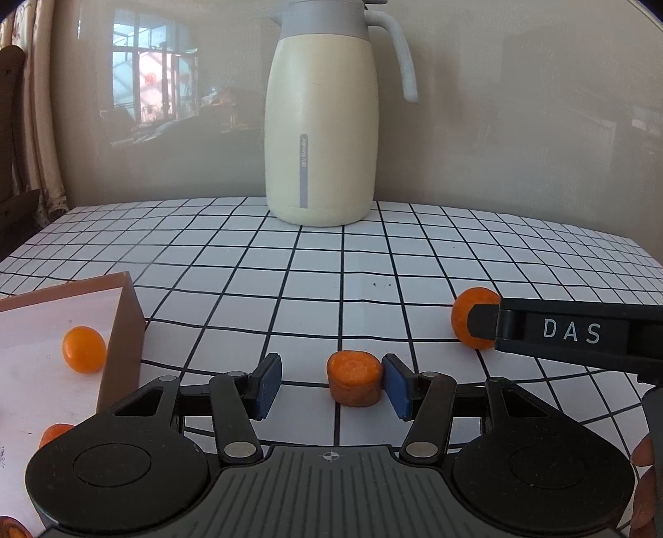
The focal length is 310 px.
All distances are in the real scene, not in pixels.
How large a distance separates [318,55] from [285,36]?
0.05 metres

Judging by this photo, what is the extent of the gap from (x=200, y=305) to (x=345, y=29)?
298mm

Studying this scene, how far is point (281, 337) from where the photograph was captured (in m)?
0.20

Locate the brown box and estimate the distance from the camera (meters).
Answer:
[124, 331], 0.148 meters

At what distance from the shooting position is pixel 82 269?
0.852 feet

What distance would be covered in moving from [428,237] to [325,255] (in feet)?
0.41

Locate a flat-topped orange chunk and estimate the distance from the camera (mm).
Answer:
(355, 383), 137 mm

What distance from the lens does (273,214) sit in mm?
361

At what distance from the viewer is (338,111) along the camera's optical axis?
27.7 cm

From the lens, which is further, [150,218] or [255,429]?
[150,218]

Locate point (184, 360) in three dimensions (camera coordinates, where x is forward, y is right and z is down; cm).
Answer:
(17.7, -9.3, 4.7)

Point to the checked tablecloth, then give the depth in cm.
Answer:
[290, 282], 25.4 cm

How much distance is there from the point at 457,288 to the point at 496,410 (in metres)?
0.20

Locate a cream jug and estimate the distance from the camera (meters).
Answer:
[321, 124], 0.280 meters

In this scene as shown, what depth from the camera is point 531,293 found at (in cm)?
24.9

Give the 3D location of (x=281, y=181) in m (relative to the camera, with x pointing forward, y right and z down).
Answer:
(0.321, -0.055, -0.114)

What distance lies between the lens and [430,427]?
6.9cm

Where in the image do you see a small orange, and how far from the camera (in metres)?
[83, 349], 0.142 metres

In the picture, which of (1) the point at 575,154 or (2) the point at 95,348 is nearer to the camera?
(2) the point at 95,348

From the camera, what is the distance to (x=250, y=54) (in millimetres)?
343

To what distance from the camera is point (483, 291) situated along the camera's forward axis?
0.18 m

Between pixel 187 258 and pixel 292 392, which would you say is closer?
pixel 292 392
